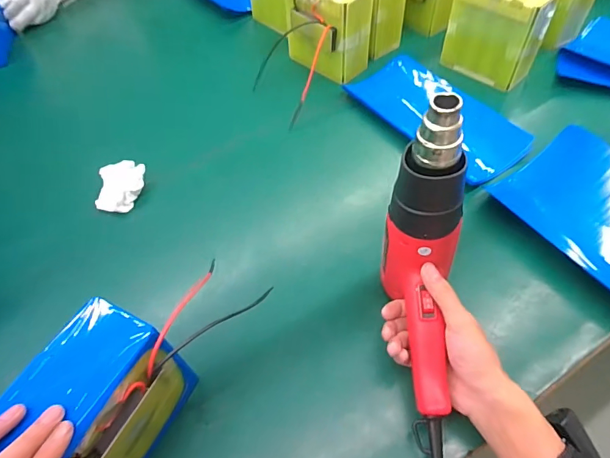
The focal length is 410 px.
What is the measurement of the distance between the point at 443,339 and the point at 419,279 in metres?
0.060

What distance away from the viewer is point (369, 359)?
47.4 cm

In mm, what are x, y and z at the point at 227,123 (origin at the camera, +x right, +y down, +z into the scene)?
(-132, -180, 717)

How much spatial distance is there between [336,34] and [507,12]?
262mm

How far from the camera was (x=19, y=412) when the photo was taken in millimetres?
303

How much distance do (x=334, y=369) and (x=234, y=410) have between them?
120 mm

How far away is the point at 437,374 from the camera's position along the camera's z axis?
0.390 metres

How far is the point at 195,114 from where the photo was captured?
75.8 centimetres

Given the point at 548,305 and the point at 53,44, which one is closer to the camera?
the point at 548,305

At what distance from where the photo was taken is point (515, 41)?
0.660 m

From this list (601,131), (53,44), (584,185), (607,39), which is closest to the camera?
(584,185)

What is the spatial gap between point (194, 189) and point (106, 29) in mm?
582

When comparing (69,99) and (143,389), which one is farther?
(69,99)

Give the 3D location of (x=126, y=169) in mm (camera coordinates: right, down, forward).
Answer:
(-264, -87, 618)

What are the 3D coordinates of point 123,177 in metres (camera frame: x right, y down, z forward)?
(-0.265, -0.075, 0.608)

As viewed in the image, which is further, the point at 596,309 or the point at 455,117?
the point at 596,309

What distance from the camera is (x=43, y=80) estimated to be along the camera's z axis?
2.806 ft

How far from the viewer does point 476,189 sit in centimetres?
58.3

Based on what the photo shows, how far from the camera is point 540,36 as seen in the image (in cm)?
67.7

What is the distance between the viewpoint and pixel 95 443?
32.2 centimetres

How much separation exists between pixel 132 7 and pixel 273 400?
0.980 m

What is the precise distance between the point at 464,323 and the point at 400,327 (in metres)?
0.074

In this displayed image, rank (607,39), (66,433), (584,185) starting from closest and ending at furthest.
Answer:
(66,433)
(584,185)
(607,39)
